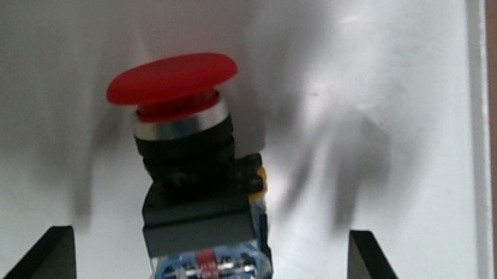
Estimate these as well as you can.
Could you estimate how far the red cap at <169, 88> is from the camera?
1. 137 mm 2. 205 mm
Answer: 1
